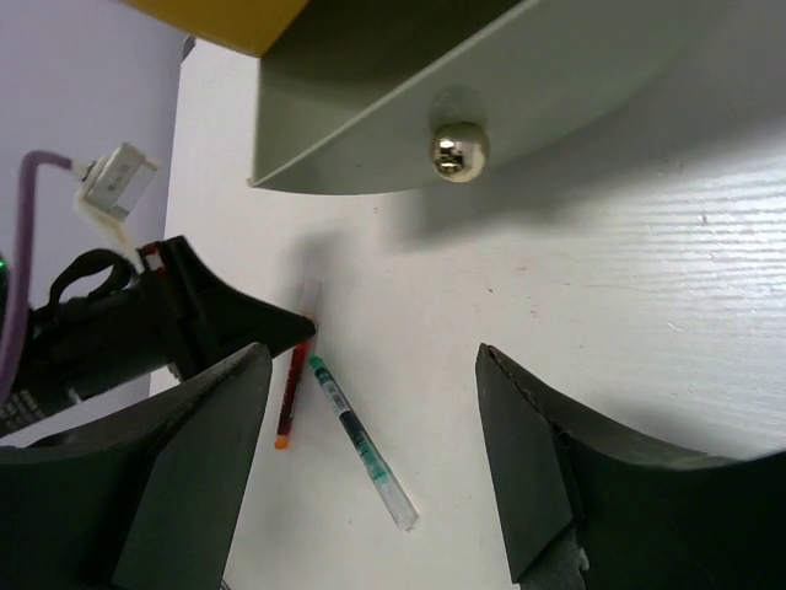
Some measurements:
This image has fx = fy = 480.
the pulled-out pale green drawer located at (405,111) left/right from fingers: 1 centimetre to the right
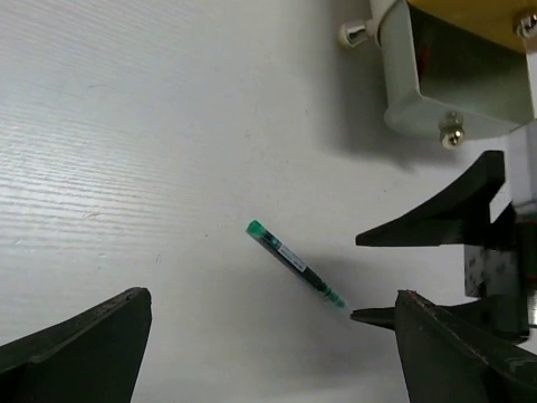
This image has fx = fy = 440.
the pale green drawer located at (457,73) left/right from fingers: 19 centimetres to the right
